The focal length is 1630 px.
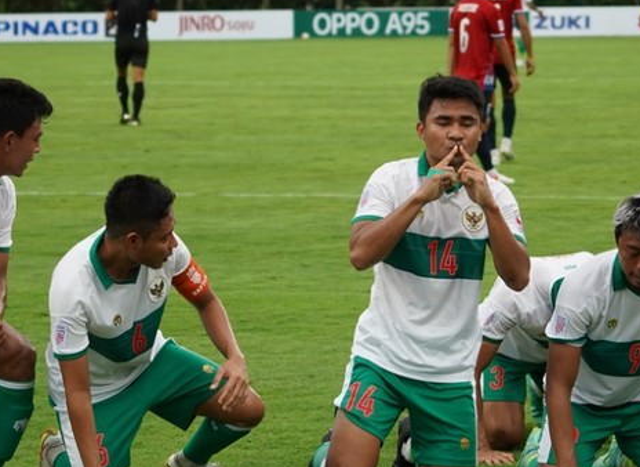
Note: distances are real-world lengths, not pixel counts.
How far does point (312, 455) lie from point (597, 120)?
16.1 meters

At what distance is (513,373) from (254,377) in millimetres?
1616

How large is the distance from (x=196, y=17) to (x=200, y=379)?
157 feet

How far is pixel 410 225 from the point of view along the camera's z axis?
6.26m

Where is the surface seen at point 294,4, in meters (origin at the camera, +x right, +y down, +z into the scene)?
(-1.08, -9.64, 68.92)

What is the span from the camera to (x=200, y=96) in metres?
27.3

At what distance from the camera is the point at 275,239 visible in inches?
504

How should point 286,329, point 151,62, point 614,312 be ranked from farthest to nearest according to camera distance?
point 151,62, point 286,329, point 614,312

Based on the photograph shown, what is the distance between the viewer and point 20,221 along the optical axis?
13713mm

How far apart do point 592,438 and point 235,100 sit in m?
20.4

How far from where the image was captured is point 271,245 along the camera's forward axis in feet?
41.2

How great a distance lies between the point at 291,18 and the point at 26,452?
160 ft

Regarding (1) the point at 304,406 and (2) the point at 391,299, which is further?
(1) the point at 304,406

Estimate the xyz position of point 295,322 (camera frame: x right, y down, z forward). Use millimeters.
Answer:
(-144, 532, 9750)

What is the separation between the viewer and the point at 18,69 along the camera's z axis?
34.7 meters

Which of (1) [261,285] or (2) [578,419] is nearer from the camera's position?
(2) [578,419]

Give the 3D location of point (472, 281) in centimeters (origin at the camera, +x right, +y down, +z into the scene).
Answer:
(59, 19, 637)

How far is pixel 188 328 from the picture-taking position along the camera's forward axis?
31.8ft

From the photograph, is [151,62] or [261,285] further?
[151,62]

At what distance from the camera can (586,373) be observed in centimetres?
630

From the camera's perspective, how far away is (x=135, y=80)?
2195 cm

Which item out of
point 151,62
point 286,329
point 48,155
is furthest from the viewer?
point 151,62

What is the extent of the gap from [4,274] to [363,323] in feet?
4.71
